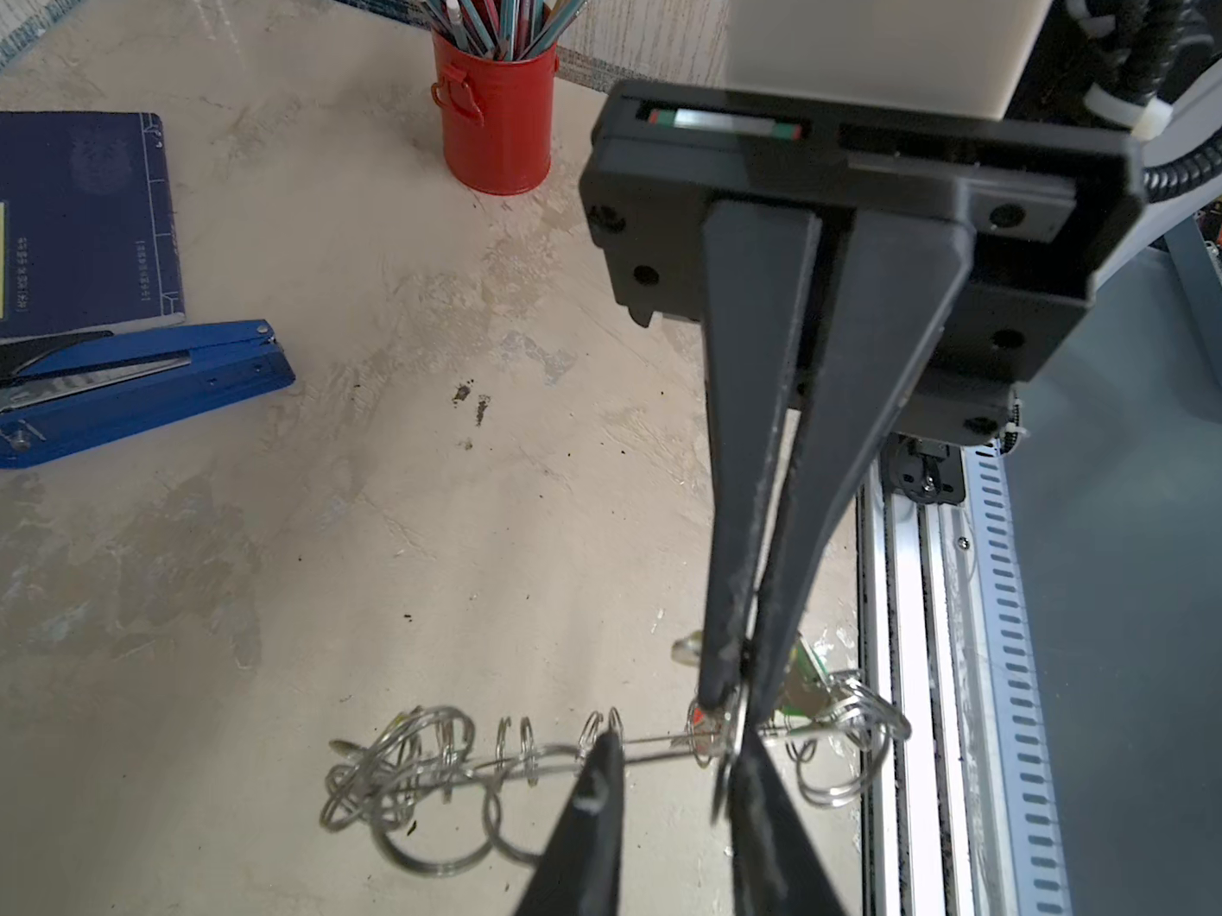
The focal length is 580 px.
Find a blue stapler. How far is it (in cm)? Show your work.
Position in the image: (83, 389)
Edge pixels: (102, 331), (133, 433)
Size in pixels = √((133 - 102)² + (433 - 331)²) = 107 px
True size ≈ 6.1 cm
Depth = focal length · true size / size in pixels = 580 · 6.1 / 107 = 33.1 cm
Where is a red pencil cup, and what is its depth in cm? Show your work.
Position in the image: (492, 98)
Edge pixels: (484, 192), (494, 61)
Size in pixels = √((494 - 484)² + (192 - 61)²) = 131 px
True size ≈ 10.6 cm
Depth = focal length · true size / size in pixels = 580 · 10.6 / 131 = 46.9 cm
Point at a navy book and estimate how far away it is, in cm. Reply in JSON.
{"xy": [37, 228], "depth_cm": 38.4}
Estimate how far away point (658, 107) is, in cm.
11.9
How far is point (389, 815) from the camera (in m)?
0.305
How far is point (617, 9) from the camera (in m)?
0.592
